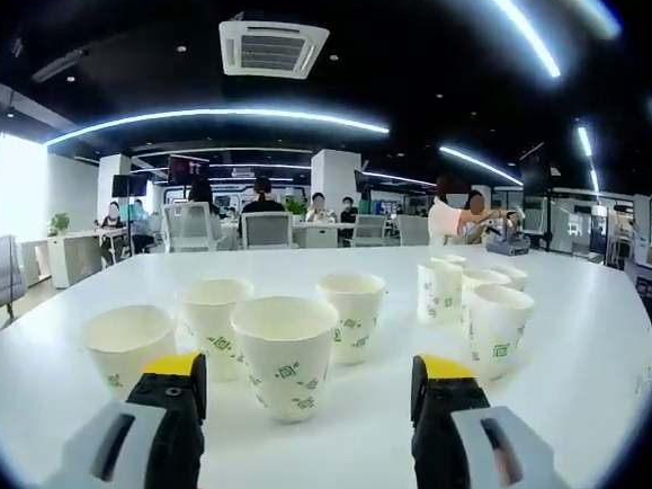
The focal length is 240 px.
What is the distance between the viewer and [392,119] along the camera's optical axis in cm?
353.9

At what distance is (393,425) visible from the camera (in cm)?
13.4

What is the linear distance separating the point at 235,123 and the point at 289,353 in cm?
468.7

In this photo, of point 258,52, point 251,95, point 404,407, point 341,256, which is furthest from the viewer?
point 251,95

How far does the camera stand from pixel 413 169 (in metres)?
5.289

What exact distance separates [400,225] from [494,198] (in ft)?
17.247

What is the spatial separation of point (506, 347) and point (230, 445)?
0.236 m

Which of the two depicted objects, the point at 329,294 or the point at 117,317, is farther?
the point at 329,294

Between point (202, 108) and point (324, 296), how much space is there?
13.288 feet

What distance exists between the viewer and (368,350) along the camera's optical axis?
0.221 metres

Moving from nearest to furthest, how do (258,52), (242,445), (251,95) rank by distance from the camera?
1. (242,445)
2. (258,52)
3. (251,95)

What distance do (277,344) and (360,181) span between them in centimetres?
390.7

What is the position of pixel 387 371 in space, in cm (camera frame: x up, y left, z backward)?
(-12.3, -6.2, -20.4)

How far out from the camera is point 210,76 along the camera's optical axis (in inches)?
85.91

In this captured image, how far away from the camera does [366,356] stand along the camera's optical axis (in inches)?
8.73

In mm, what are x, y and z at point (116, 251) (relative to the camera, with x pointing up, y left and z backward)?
(-91, 3314, -2683)

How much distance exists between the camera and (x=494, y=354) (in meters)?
0.159

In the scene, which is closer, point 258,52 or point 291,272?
point 291,272

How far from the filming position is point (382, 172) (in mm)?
5501

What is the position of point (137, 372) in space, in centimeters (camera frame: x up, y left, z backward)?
(-7.2, 10.5, -8.8)

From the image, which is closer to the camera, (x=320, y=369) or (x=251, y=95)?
(x=320, y=369)

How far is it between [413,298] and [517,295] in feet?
0.785

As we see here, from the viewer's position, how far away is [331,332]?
13.5cm
